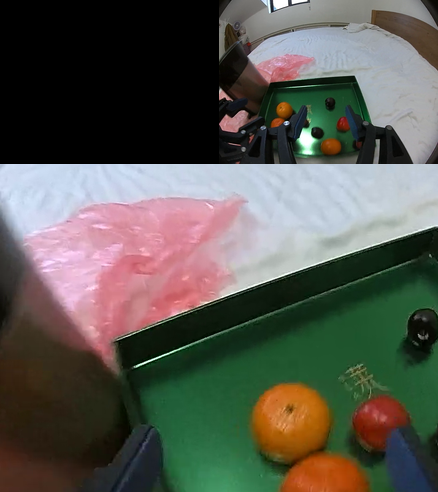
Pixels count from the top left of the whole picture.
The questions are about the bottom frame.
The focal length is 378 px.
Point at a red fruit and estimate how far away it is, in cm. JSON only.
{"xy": [379, 421], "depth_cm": 20.2}
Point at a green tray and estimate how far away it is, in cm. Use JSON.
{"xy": [208, 348], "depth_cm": 27.4}
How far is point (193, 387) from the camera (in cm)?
25.2
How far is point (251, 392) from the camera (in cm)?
24.8
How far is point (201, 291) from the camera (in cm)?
29.6
